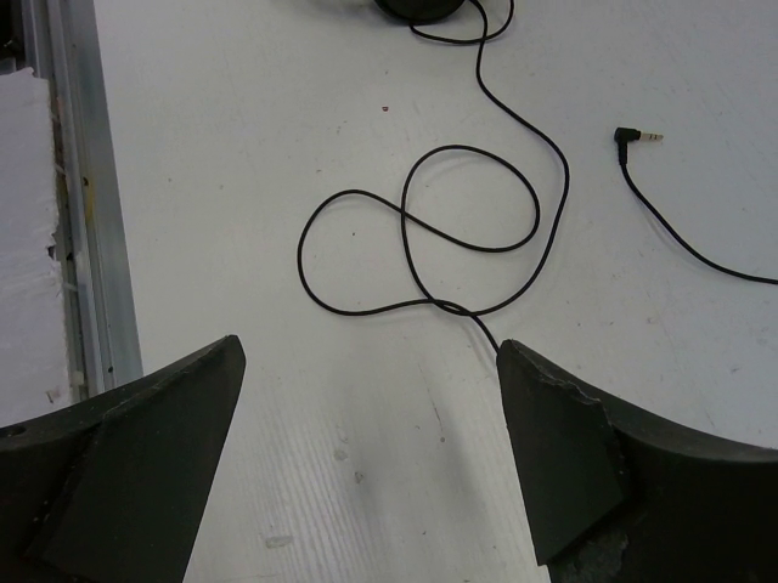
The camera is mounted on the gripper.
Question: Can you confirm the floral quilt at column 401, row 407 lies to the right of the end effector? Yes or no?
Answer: No floral quilt visible

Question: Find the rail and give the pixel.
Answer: column 78, row 242

